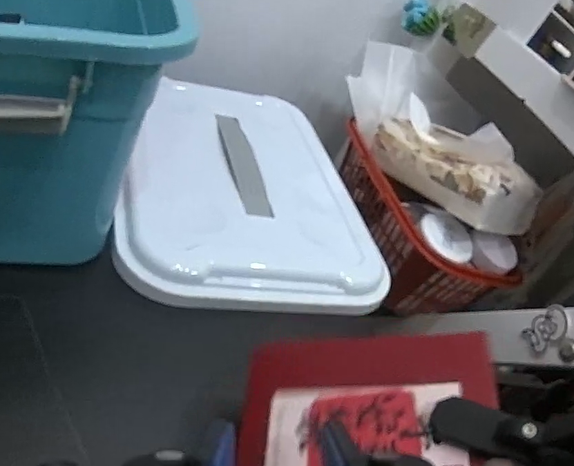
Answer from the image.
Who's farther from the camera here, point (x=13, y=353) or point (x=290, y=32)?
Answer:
point (x=290, y=32)
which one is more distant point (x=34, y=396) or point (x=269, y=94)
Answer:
point (x=269, y=94)
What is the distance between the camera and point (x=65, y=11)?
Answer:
39.6 centimetres
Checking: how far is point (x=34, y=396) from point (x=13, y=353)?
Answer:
2.8 centimetres
